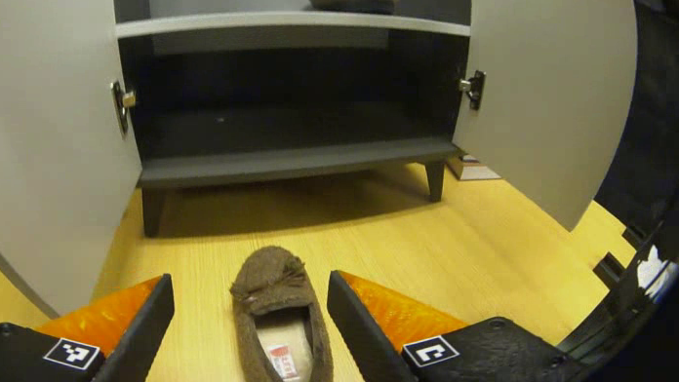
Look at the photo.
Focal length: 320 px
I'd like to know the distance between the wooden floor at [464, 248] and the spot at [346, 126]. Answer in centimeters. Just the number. 27.5
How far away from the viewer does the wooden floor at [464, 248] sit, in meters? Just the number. 0.432
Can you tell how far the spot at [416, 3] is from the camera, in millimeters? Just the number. 449
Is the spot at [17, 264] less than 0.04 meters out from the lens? No
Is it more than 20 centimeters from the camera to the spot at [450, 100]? Yes
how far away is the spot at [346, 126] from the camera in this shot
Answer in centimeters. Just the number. 46.7
